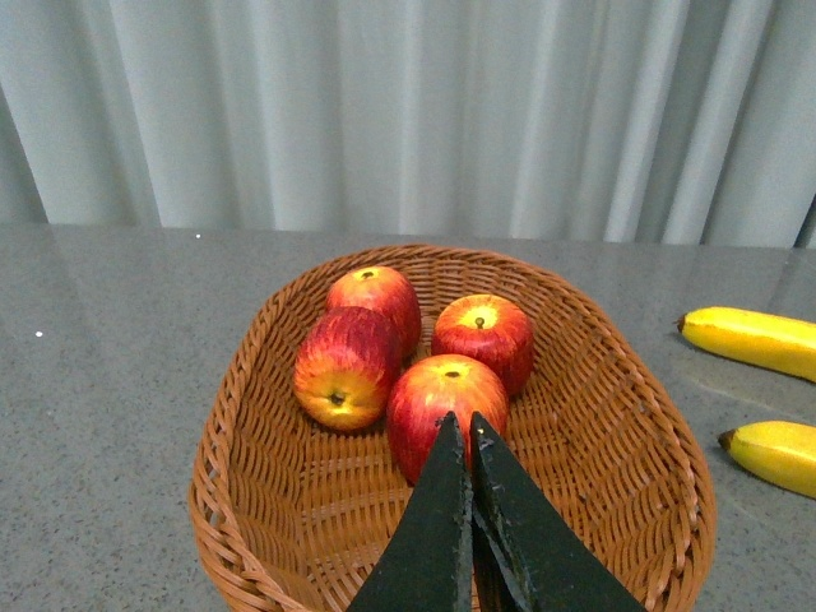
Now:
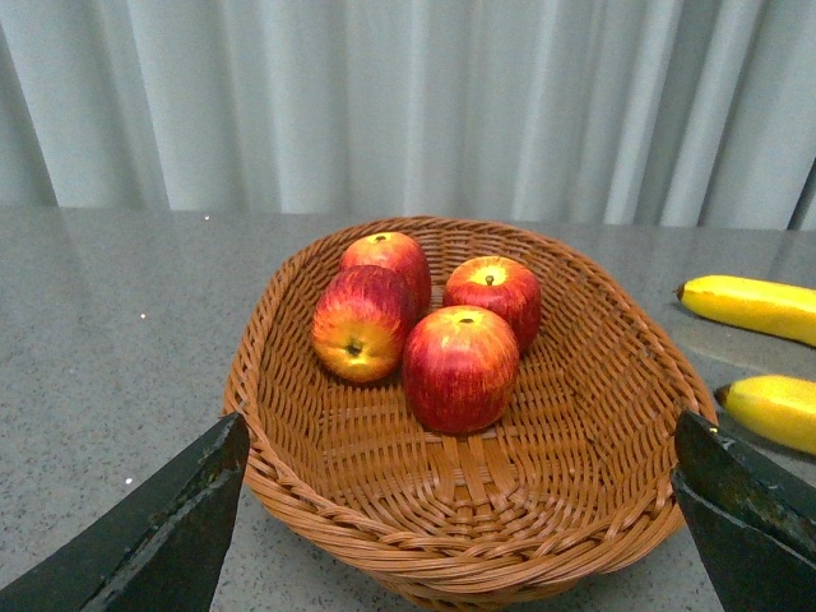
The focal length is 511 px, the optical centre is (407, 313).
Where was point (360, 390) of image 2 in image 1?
[344, 438]
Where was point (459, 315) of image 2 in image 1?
[445, 367]
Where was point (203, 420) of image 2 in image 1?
[182, 470]
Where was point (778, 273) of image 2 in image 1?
[783, 298]
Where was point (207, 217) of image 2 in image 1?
[198, 235]
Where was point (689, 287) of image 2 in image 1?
[690, 319]
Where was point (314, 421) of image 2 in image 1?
[294, 477]
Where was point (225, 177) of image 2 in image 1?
[216, 193]
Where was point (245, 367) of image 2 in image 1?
[219, 428]
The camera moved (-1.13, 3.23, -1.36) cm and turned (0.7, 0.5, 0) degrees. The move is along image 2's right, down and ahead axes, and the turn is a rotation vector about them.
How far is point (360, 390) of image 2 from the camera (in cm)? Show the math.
In image 1: (344, 438)
Lens distortion: small
With the camera's turn undone = (344, 438) rotated by (-0.7, -0.5, 0) degrees = (339, 445)
Disparity in y = 445 - 390 = 55 px
Pixels from centre = 445 - 313 = 132 px
Depth = (focal length * move down - pixels from centre * move ahead) / disparity = (511 * 3.23 - 132 * (-1.36)) / 55 = (1650.53 - (-179.52)) / 55 = 1830.05 / 55 = 33.3 cm
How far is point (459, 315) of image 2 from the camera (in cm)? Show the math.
In image 1: (445, 367)
Lens distortion: small
With the camera's turn undone = (445, 367) rotated by (-0.7, -0.5, 0) degrees = (441, 373)
Disparity in y = 373 - 315 = 58 px
Pixels from centre = 373 - 313 = 60 px
Depth = (focal length * move down - pixels from centre * move ahead) / disparity = (511 * 3.23 - 60 * (-1.36)) / 58 = (1650.53 - (-81.6)) / 58 = 1732.13 / 58 = 29.9 cm
